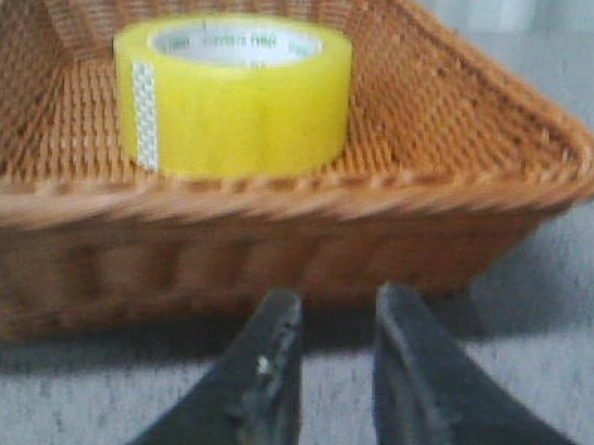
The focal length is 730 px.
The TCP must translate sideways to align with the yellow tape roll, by 42 millimeters left.
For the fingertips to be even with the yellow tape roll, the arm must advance 195 millimeters.
